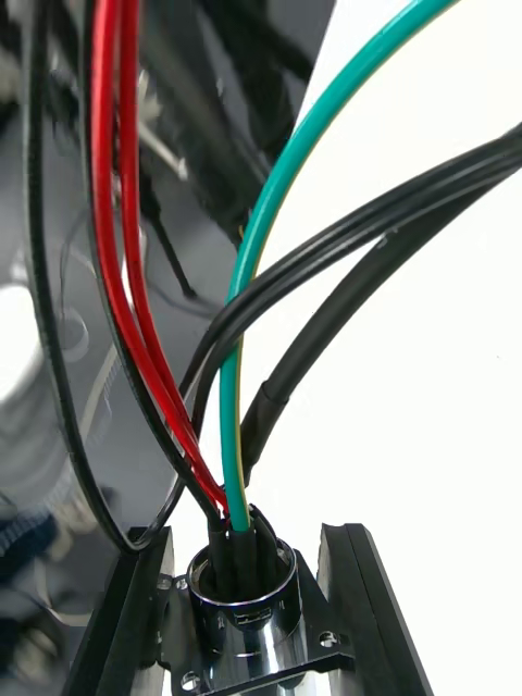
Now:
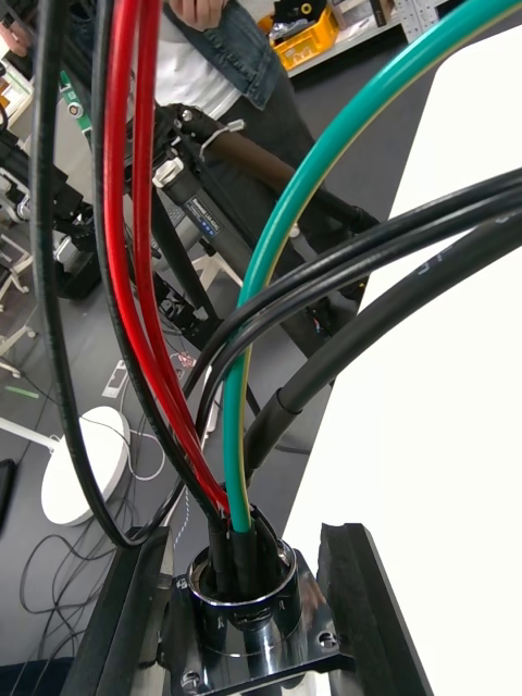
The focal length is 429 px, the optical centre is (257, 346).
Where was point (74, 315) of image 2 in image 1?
out of view
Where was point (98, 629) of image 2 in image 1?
on the gripper
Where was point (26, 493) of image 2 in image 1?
out of view
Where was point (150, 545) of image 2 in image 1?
on the gripper
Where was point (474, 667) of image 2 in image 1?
[394, 421]
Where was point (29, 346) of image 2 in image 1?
out of view
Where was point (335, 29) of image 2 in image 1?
out of view
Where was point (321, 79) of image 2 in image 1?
out of view
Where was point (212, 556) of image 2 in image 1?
on the gripper
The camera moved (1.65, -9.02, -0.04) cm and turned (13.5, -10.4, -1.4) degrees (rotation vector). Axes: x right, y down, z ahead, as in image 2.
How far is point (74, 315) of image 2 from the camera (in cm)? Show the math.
Match in image 1: out of view, so can't triangulate
Depth ≈ 297.9 cm
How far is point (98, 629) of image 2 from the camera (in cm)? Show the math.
Match in image 1: it moves with the camera, so can't triangulate
Depth ≈ 7.3 cm
